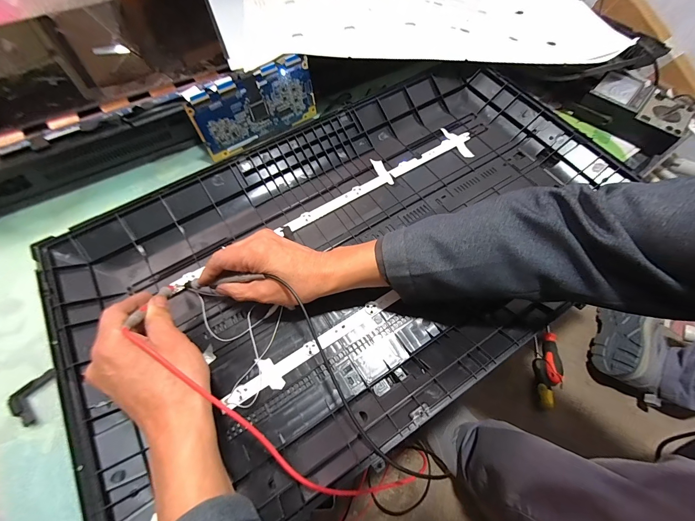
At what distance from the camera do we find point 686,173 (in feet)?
2.29

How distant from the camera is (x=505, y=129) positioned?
50.1cm

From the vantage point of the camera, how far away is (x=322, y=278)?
327 millimetres

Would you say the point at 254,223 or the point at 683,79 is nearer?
the point at 254,223

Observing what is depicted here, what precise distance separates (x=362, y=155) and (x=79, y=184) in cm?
44.2

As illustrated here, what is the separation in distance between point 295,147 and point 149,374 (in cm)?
35.4

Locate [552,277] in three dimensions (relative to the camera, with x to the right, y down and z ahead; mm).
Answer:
(176, 14, 262)

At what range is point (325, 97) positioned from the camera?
58.7 cm

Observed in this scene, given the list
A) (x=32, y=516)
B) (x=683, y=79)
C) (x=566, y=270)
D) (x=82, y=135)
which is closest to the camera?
(x=566, y=270)

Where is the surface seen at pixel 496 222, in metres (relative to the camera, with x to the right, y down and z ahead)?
(0.136, -0.035, 0.279)

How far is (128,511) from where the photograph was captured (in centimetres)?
27.2

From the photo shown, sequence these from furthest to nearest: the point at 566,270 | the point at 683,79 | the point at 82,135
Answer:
1. the point at 683,79
2. the point at 82,135
3. the point at 566,270

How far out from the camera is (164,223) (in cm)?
42.3

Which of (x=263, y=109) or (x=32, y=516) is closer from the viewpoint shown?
(x=32, y=516)

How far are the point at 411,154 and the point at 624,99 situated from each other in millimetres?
428

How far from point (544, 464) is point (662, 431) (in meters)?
0.52

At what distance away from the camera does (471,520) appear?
1.685 ft

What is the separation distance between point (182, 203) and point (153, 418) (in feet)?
0.96

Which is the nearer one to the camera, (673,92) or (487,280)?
(487,280)

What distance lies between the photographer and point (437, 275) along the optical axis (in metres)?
0.30

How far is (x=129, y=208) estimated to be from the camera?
16.27 inches

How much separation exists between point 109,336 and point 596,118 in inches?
30.69

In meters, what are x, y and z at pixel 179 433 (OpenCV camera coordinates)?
(-0.123, 0.127, 0.226)
